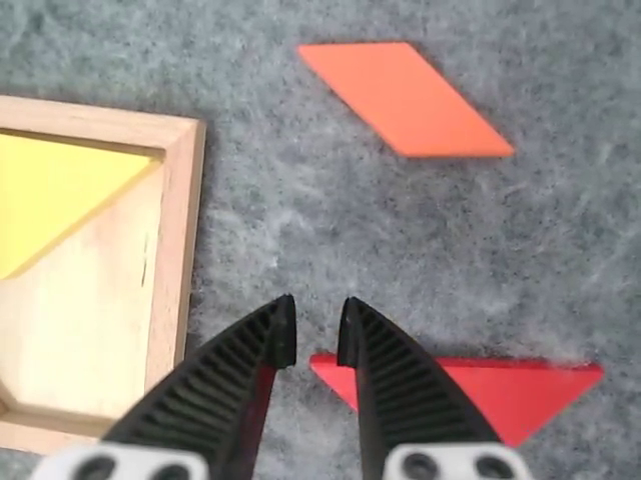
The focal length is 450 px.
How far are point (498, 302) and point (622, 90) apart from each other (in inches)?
3.09

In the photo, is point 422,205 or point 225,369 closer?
point 225,369

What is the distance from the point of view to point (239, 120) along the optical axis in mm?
155

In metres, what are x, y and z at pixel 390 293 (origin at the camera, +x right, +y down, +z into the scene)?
(0.025, 0.020, 0.156)

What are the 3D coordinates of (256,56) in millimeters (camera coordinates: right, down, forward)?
(-20, -60, 153)

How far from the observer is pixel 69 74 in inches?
6.23

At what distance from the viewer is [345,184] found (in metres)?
0.153

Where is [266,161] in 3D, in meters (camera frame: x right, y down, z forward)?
(-0.017, -0.025, 0.155)

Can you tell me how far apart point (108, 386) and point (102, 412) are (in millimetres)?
10

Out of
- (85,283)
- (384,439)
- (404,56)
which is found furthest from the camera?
(85,283)

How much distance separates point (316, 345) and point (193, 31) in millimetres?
115

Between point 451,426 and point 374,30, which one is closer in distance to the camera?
point 451,426

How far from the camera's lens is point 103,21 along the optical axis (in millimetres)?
156

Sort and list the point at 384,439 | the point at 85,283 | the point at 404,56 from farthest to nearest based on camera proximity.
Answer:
the point at 85,283
the point at 404,56
the point at 384,439

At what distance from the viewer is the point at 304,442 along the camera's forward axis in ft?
0.527

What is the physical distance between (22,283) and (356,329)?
127mm

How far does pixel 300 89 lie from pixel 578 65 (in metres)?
0.089

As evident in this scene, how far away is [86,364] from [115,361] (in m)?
0.011

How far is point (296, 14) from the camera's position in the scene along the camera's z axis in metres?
0.151

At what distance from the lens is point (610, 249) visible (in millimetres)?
149

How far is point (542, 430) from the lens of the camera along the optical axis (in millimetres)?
156

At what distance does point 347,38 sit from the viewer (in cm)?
15.0

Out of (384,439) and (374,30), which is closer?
(384,439)
